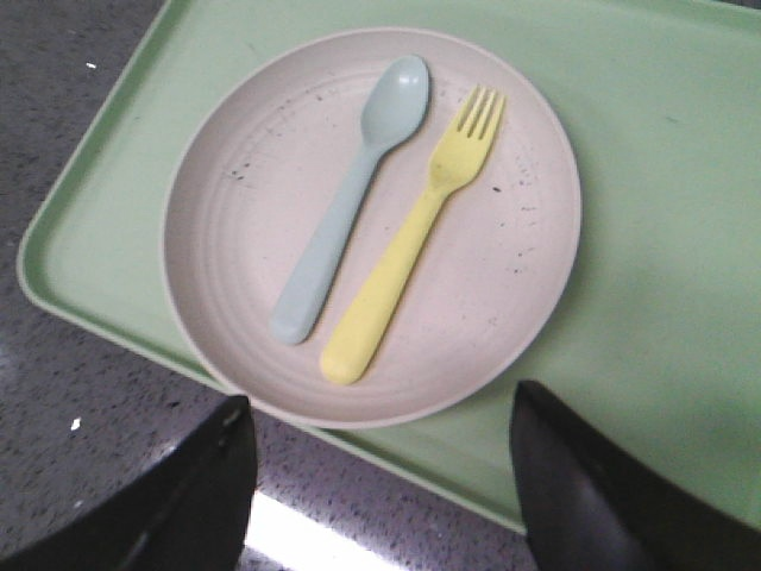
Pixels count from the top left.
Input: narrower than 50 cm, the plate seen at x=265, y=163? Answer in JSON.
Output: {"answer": true}
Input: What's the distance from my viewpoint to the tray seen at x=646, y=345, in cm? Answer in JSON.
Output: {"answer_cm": 25.9}
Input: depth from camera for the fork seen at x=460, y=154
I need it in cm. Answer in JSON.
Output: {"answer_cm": 29.8}
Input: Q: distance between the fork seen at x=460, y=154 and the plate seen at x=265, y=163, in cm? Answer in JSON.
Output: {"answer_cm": 10.7}
